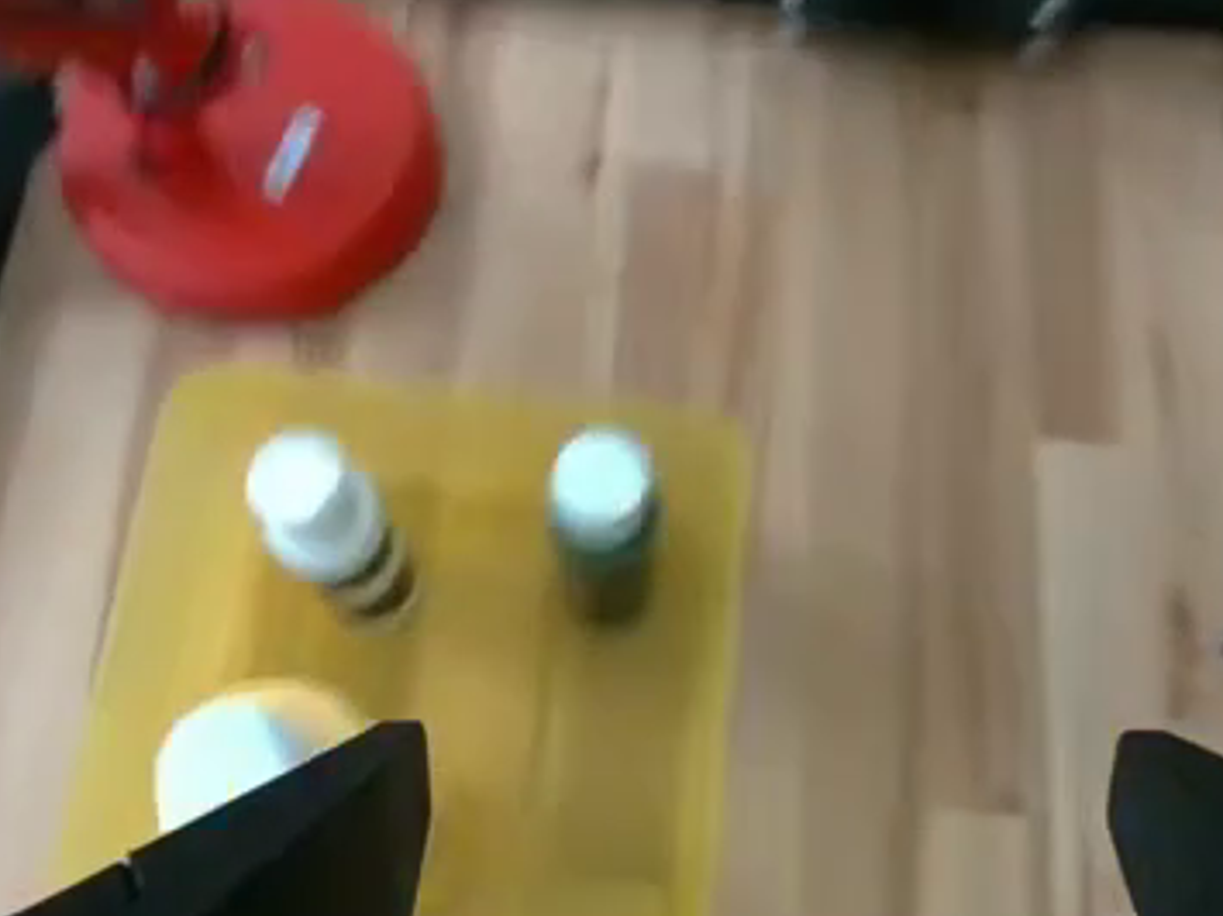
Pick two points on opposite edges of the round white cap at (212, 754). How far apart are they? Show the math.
True size ≈ 2.6 cm
Edges: (156, 783), (280, 721)
Size in the image = √((280 - 156)² + (783 - 721)²) = 139 px
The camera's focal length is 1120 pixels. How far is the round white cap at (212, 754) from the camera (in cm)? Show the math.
Depth = focal length · true size / size in the image = 1120 · 2.6 / 139 = 20.9 cm
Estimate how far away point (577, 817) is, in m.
0.38
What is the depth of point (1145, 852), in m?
0.10
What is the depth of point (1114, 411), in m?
0.43
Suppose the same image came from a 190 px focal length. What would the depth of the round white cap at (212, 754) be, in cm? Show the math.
Depth = focal length · true size / size in the image = 190 · 2.6 / 139 = 3.6 cm
